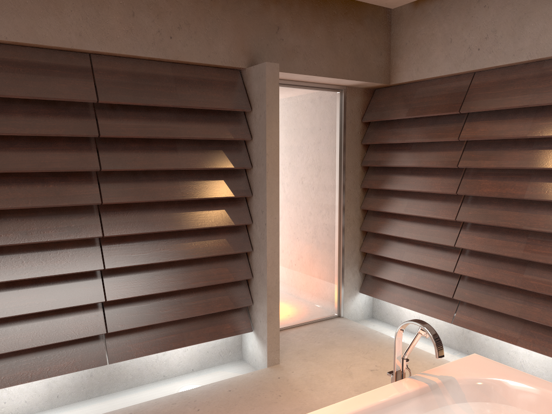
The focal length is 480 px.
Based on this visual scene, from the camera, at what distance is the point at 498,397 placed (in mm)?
1922

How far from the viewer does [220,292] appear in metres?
3.23

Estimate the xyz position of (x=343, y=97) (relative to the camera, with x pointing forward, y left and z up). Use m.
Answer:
(4.02, -0.57, 0.92)

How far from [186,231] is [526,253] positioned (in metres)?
2.16

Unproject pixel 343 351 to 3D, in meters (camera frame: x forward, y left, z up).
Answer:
(3.47, -0.49, -1.05)

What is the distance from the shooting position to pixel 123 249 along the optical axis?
284cm

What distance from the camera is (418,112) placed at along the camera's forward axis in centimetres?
364

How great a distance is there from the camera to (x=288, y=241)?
387 cm

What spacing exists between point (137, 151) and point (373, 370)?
206 cm

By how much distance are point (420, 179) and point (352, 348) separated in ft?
4.55

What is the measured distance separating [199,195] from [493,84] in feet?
6.84

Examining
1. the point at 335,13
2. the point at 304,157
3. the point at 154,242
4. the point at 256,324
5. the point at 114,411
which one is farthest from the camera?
the point at 304,157

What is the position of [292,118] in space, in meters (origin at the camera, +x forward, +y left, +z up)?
(3.79, -0.13, 0.70)

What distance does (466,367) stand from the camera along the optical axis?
204 cm

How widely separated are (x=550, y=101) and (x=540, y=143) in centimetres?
27

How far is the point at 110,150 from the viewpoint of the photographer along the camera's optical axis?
2.76 meters

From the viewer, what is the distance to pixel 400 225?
3895 millimetres

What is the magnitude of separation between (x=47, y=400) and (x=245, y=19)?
2.67 meters

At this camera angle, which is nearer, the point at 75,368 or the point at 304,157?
the point at 75,368

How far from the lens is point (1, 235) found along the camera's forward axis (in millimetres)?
2469

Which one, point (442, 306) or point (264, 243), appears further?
point (442, 306)

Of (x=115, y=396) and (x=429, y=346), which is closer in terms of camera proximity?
(x=115, y=396)

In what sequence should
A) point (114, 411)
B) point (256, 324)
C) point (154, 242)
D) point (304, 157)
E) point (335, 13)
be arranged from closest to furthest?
point (114, 411) < point (154, 242) < point (256, 324) < point (335, 13) < point (304, 157)
